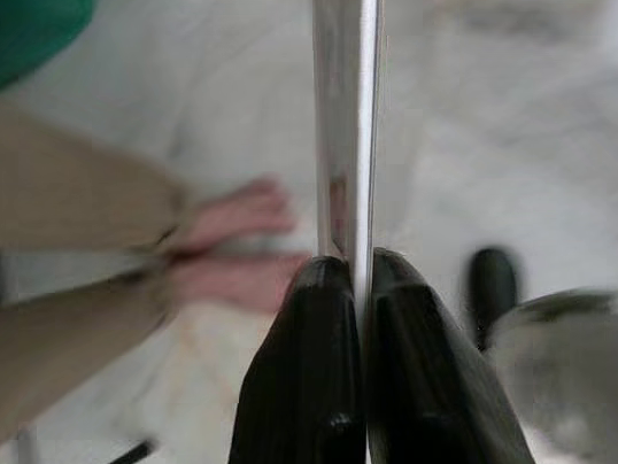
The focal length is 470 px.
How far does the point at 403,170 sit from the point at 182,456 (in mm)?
573

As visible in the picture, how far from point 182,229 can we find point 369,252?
1.726ft

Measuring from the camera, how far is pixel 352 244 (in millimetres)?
79

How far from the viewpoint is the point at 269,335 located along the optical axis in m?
0.070

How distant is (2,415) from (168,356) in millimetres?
390

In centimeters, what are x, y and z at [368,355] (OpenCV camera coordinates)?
(0.9, 2.0, 7.4)

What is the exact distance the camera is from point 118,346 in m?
0.511

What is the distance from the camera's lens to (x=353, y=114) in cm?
7.3

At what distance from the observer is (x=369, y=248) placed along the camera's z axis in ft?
0.257

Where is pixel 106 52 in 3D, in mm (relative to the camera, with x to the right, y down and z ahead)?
(-372, -330, 862)

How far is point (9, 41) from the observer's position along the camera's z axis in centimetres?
83.3

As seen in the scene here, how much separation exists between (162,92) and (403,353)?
856 mm

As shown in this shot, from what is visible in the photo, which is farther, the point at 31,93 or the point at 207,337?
the point at 31,93

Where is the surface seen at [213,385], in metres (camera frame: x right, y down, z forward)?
(-0.151, 0.242, 0.731)

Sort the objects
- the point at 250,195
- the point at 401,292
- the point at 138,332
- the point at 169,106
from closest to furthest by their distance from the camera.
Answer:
the point at 401,292, the point at 138,332, the point at 250,195, the point at 169,106

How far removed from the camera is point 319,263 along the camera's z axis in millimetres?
81

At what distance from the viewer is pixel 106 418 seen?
797mm

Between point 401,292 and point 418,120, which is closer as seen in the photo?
point 401,292

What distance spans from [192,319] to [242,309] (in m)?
0.099

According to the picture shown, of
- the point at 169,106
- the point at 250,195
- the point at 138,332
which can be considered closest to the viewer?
the point at 138,332

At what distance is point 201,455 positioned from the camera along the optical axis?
2.433ft

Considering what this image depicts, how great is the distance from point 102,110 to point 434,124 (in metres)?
0.601
